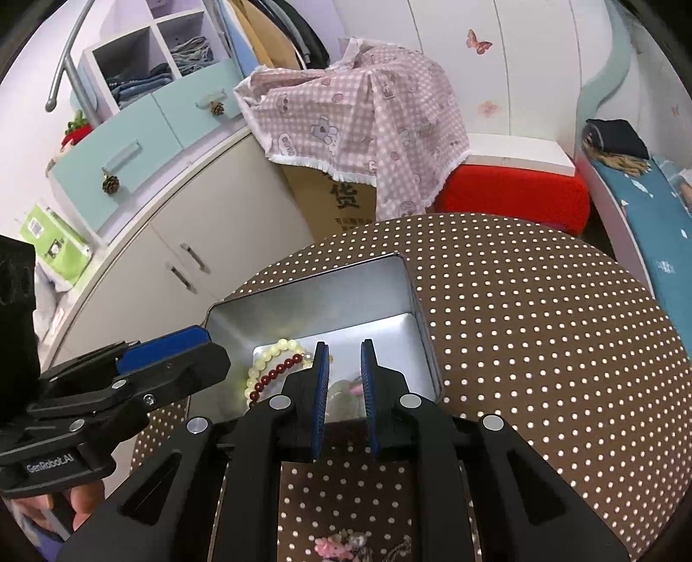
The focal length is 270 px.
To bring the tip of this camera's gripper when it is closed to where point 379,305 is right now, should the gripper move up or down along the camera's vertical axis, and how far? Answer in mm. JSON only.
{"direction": "up", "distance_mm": 24}

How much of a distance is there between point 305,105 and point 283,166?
29.7cm

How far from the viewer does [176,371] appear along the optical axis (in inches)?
3.41

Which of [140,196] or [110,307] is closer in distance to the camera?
[110,307]

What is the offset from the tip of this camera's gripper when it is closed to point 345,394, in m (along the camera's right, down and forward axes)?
(0.002, 0.034, 0.040)

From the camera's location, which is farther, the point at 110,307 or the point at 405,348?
the point at 110,307

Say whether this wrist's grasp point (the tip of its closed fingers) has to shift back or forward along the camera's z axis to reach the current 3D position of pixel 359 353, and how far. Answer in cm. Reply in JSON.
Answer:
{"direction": "forward", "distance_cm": 6.9}

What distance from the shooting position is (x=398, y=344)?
0.193 meters

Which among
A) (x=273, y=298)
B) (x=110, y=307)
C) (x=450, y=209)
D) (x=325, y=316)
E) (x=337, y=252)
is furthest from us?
(x=450, y=209)

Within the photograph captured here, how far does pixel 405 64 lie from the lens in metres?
0.621

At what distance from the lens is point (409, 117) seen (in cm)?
64.5

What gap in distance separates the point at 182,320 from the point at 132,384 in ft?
2.257

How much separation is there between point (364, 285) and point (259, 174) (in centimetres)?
80.2

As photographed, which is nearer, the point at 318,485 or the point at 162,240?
the point at 318,485

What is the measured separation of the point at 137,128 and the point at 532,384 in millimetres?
935

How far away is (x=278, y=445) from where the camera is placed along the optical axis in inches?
2.56

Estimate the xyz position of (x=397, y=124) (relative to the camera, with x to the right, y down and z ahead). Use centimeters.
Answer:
(14.7, -42.9, 59.5)

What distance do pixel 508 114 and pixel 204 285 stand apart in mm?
1495

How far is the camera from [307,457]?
6.5 cm

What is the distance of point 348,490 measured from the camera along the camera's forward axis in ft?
0.442

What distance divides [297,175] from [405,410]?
941mm

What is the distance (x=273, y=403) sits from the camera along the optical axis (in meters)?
0.078

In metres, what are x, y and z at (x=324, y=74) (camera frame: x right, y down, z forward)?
(-0.064, -0.828, 0.787)

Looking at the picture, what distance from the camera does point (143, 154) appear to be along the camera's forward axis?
0.533 meters

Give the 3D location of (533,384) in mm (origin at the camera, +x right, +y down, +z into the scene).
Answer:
(130, 65, 137)

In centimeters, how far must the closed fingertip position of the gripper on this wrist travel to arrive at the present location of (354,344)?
7.6

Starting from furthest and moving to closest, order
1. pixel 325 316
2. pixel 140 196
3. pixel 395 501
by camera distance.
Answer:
pixel 140 196
pixel 325 316
pixel 395 501
